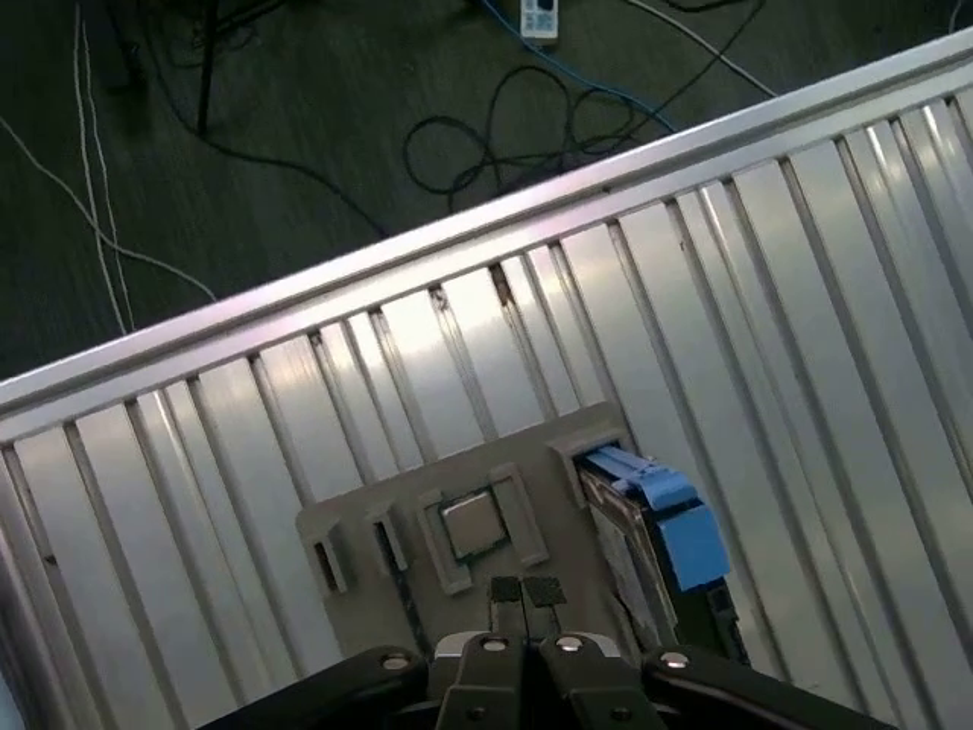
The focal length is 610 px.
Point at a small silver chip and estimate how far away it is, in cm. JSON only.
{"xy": [473, 525], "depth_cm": 35.7}
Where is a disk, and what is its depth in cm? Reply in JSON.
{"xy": [646, 533], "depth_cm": 22.2}
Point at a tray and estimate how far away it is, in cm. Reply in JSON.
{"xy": [367, 510], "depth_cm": 36.2}
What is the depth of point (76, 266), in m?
1.207
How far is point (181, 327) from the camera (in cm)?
37.1
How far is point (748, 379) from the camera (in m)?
0.383
